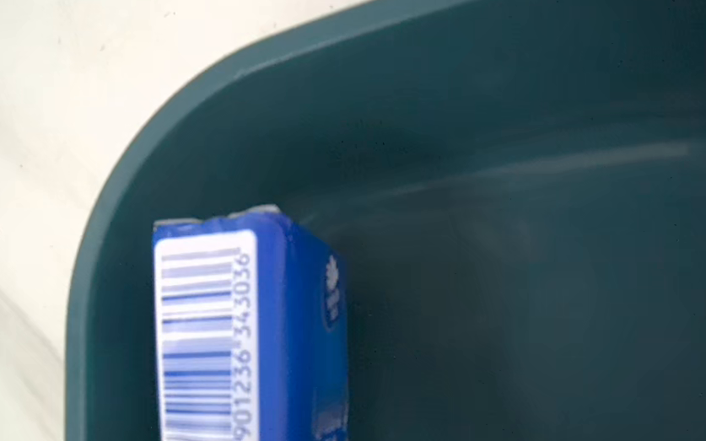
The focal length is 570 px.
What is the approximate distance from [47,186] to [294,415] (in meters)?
0.152

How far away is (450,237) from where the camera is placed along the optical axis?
15.5cm

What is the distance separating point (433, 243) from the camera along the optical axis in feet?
0.510

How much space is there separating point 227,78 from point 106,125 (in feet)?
0.352

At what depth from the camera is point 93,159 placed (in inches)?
7.45

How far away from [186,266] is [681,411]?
11.3 centimetres

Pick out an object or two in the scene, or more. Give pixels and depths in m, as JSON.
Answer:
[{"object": "storage box", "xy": [589, 66], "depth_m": 0.120}, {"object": "tissue pack", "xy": [251, 390], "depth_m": 0.083}]

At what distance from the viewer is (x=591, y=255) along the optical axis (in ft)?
0.483

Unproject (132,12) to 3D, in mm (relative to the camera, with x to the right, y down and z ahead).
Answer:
(-79, -69, 198)

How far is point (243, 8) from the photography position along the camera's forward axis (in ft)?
0.613

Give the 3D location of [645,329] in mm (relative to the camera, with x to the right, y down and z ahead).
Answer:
(64, 24, 142)

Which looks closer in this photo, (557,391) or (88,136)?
(557,391)

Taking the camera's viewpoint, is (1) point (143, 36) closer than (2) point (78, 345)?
No

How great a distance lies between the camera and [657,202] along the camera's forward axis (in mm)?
147

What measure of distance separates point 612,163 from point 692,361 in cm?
4.4

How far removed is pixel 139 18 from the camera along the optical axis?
0.197 meters

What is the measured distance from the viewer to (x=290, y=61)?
4.07 inches
